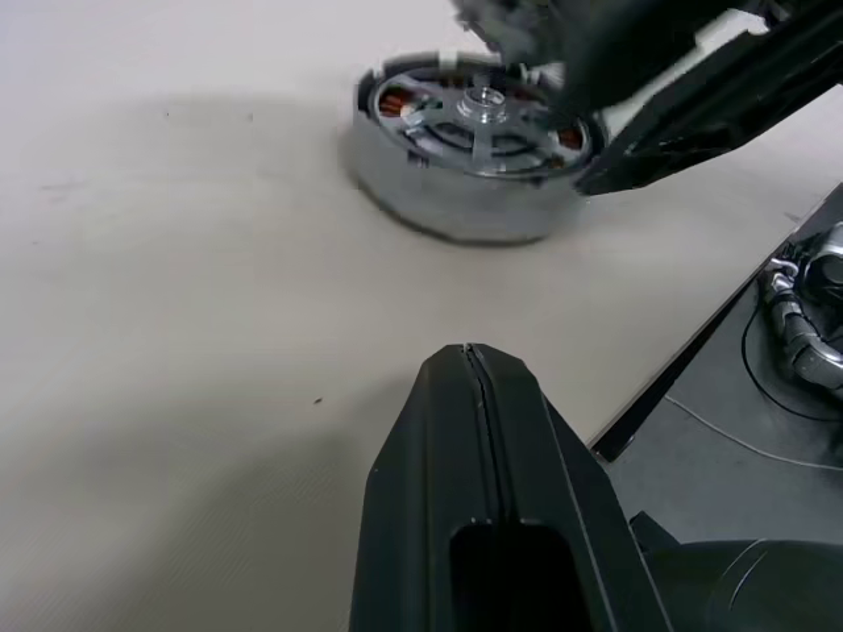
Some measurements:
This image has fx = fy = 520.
[INFO] the round silver-grey motor housing z distance from camera (cm): 18
[INFO] the round silver-grey motor housing measured width (cm): 8
